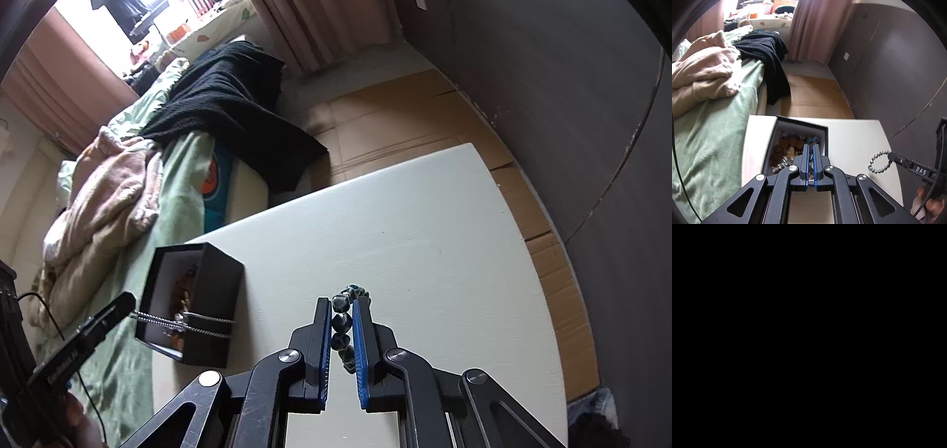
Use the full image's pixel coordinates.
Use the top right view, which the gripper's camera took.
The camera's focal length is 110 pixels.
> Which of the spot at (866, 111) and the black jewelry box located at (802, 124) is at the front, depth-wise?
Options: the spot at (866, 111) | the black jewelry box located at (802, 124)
the black jewelry box located at (802, 124)
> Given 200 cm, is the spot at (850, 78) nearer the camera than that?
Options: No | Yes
Yes
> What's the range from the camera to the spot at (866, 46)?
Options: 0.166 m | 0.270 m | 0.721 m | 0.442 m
0.721 m
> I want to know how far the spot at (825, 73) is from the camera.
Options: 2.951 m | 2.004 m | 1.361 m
1.361 m
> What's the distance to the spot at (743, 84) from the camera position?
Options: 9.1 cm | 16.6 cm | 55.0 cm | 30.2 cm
30.2 cm
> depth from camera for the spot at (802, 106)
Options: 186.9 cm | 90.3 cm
90.3 cm
